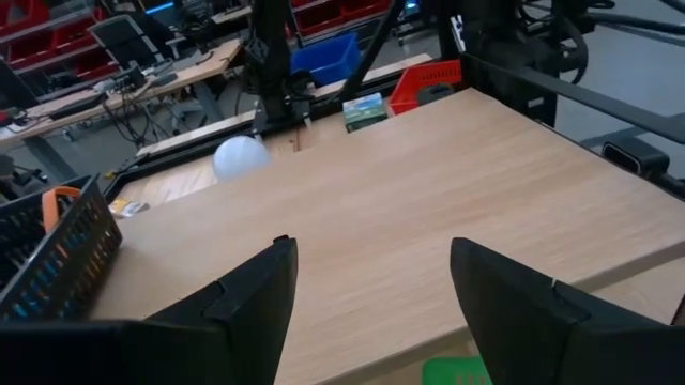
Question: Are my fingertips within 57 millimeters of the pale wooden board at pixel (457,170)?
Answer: nope

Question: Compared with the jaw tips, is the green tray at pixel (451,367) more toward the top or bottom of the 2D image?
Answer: bottom

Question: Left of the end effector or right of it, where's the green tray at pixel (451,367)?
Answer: right

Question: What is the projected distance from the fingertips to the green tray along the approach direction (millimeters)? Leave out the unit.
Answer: 62

